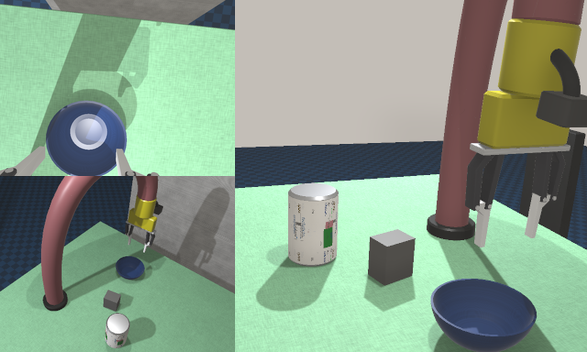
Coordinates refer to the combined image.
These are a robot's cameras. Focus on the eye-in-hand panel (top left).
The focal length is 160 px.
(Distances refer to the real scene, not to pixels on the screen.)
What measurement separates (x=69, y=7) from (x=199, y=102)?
94.1 centimetres

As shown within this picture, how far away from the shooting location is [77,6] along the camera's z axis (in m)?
0.931

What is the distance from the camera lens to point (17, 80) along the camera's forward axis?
0.842ft

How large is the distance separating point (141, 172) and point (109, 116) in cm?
12.9

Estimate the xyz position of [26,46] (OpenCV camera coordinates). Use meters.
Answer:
(-0.154, -0.070, 0.256)

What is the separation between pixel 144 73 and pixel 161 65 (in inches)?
1.29

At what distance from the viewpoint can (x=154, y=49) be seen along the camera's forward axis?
279mm

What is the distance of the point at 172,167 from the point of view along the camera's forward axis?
0.294 m

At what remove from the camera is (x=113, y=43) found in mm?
271

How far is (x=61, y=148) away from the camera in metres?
0.248

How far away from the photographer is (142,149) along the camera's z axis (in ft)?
0.938

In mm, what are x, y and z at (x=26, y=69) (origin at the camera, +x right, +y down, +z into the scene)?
(-156, -33, 257)

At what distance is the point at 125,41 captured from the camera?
0.273 metres

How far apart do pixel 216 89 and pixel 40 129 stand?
32.3 centimetres
